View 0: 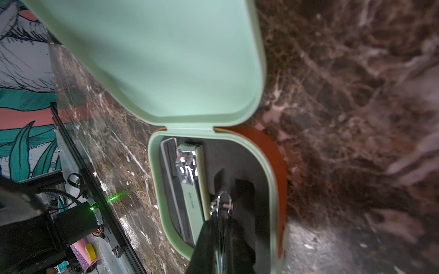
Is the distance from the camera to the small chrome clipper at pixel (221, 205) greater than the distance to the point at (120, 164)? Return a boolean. false
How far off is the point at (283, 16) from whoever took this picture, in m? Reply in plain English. Estimated at 0.071 m.
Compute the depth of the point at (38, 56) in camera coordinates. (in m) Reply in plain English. 0.350 m or so.
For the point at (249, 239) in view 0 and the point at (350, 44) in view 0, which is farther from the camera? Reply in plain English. The farther one is the point at (249, 239) in view 0.
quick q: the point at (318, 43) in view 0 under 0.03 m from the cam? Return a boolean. false
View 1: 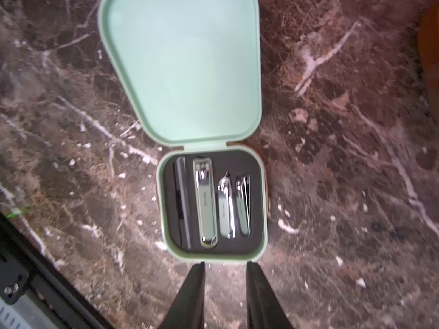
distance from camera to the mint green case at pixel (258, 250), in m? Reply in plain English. The camera is 0.174 m from the mint green case at pixel (258, 250).
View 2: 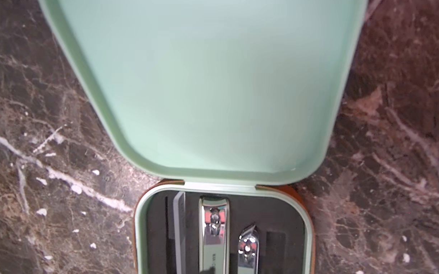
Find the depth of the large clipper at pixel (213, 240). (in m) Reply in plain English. Around 0.146 m.
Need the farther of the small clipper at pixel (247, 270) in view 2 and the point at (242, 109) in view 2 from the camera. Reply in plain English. Looks like the small clipper at pixel (247, 270) in view 2.
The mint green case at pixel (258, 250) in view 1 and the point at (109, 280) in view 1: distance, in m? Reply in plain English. Around 0.197 m, point to point.
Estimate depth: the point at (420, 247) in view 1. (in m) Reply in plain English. The depth is 0.162 m.
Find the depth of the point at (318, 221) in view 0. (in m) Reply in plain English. It's roughly 0.082 m from the lens.
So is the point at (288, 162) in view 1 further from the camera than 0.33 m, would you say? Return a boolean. false
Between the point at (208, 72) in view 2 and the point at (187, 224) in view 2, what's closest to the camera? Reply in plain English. The point at (208, 72) in view 2 is closer.
